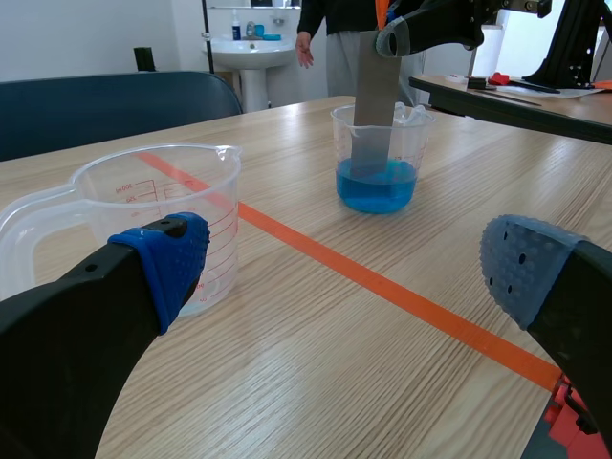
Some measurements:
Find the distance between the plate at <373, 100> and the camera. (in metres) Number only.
0.332
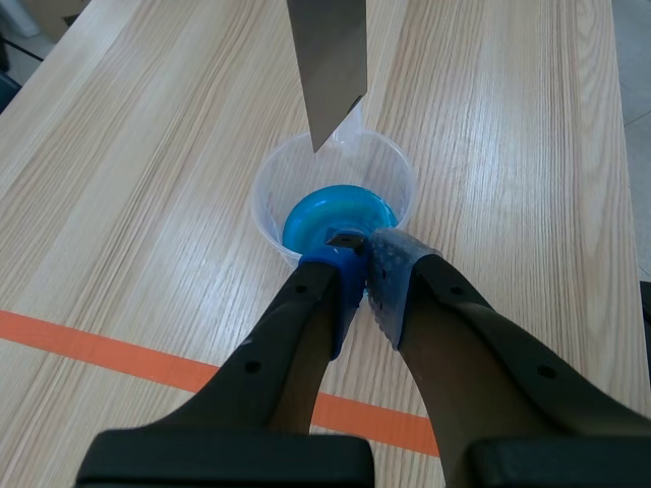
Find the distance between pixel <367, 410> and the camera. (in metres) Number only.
0.248
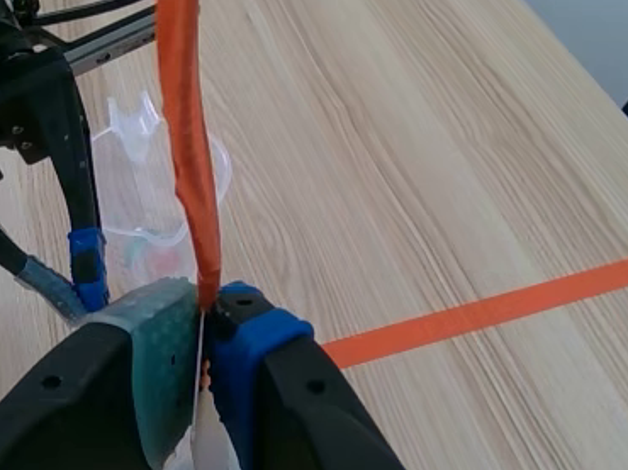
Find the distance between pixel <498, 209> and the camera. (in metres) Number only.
0.489
